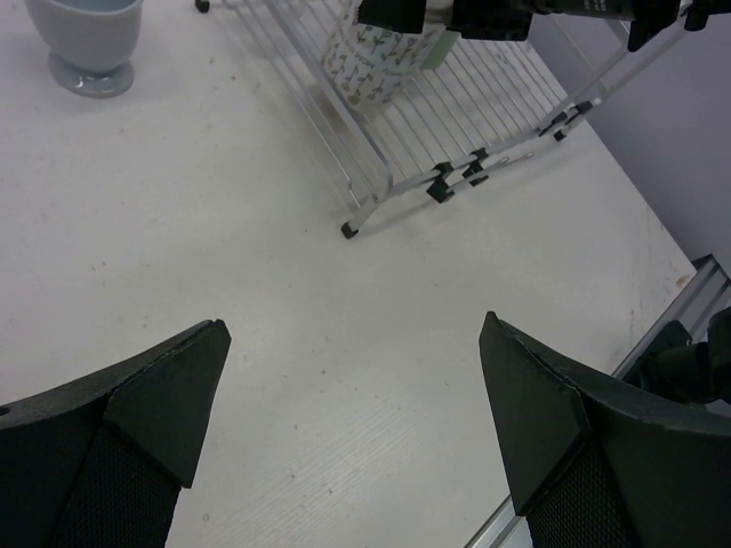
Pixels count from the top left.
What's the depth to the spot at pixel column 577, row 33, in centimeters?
About 73.3 cm

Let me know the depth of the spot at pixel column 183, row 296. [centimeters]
About 35.5 cm

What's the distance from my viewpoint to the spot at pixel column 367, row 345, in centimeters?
About 40.8 cm

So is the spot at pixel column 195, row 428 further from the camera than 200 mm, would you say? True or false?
False

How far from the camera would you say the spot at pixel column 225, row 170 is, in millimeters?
About 413 mm

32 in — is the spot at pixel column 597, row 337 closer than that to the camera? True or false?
True

